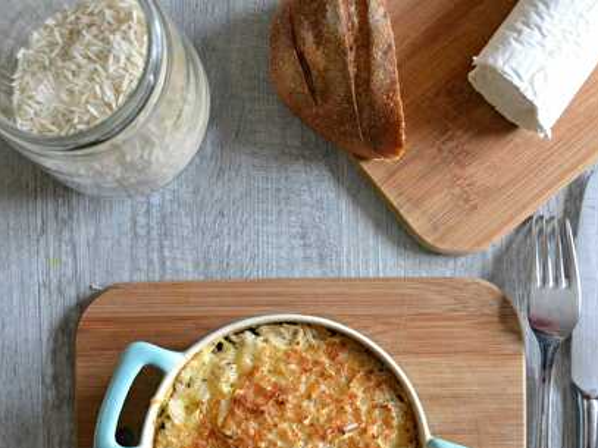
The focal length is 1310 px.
- At what distance from the camera does the knife appear? I need it in cm. Tell me briefly.
- Looks like 68.4 centimeters.
- Looking at this photo, what's the depth of the wooden cutting board at (393,315)? I need it in cm. Tell me briefly.
- Roughly 67.8 centimeters from the viewpoint.
- Estimate the camera's range to the spot at (69,78). I need it in cm. Tell me briefly.
- About 63.0 centimeters from the camera.
- I'd like the distance from the camera to the fork. I need it in cm. Tell me briefly.
- Roughly 67.6 centimeters.
- I'd like to know the distance between the wooden cutting board at (393,315) and the fork at (550,337). I need it in cm. Answer in a sentence.
- The distance is about 8.2 centimeters.
